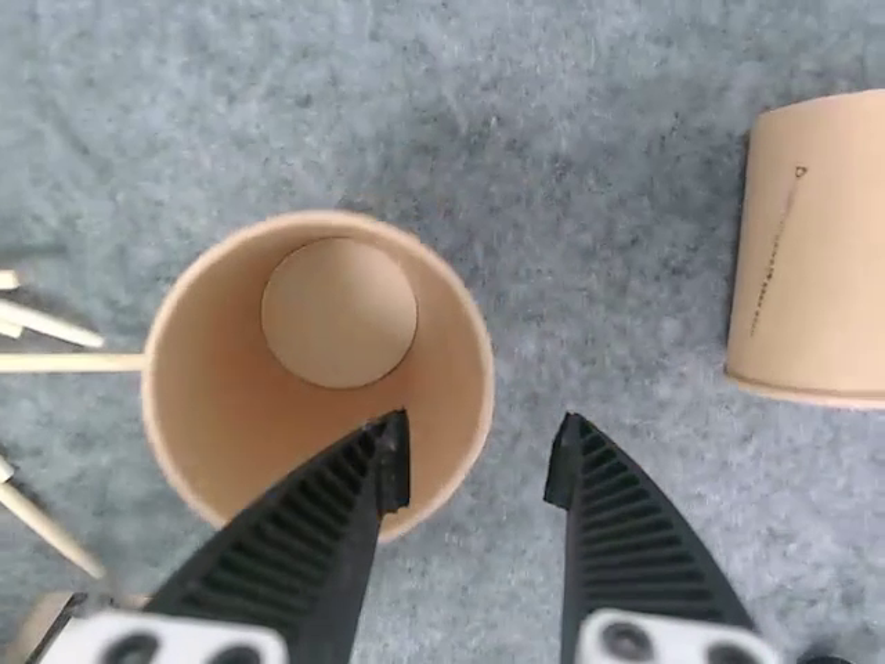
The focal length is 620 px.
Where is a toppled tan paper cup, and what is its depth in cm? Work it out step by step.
Pixel: (806, 332)
Opposite edges: (805, 103), (805, 400)
Size in pixels = 400 − 103 = 297 px
Actual size ≈ 8.9 cm
Depth = focal length × actual size ÷ size in pixels = 620 × 8.9 ÷ 297 = 18.6 cm
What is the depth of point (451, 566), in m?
0.248
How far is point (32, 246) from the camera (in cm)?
20.4
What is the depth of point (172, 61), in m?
0.199
